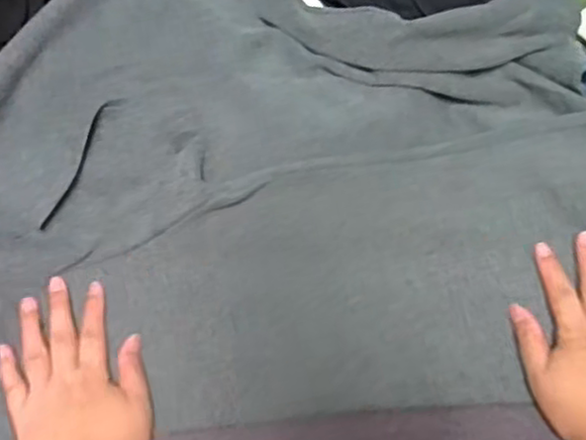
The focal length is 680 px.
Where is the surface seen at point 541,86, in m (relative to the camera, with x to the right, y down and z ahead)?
(0.228, -0.126, 0.662)

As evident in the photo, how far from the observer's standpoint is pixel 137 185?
0.60 metres

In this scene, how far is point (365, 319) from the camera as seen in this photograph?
1.912ft

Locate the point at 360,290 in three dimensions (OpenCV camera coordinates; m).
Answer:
(0.054, 0.059, 0.590)

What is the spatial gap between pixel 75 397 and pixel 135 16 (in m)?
0.33

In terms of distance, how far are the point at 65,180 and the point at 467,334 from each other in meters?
0.36

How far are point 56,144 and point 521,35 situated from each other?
441 millimetres

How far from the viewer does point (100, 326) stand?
1.879ft

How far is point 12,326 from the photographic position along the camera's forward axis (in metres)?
0.55

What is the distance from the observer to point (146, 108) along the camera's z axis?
0.60 m

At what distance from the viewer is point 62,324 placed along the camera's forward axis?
565 mm

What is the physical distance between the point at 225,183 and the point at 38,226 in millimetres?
164

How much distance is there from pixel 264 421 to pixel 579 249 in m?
0.31

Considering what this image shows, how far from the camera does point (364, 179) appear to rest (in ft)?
1.99

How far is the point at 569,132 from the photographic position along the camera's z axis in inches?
25.30

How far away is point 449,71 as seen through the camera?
0.62m

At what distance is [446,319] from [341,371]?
0.10 metres

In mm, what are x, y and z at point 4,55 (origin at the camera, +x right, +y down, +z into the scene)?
(-247, -140, 550)
